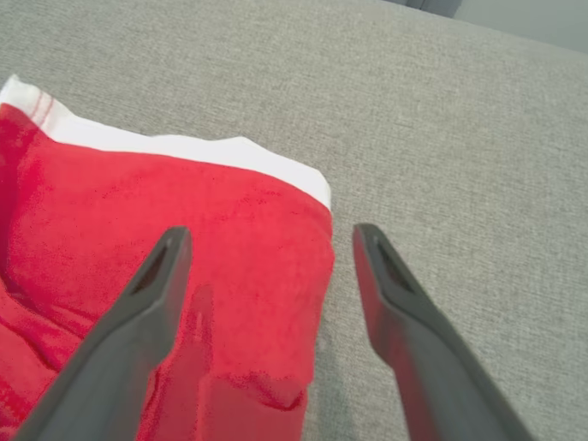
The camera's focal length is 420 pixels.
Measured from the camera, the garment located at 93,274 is 0.151 m away.
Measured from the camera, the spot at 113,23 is 0.252 m away.
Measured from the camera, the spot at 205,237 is 0.161 m away.
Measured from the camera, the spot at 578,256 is 0.226 m away.
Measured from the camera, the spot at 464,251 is 0.219 m away.
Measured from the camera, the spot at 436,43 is 0.281 m away.
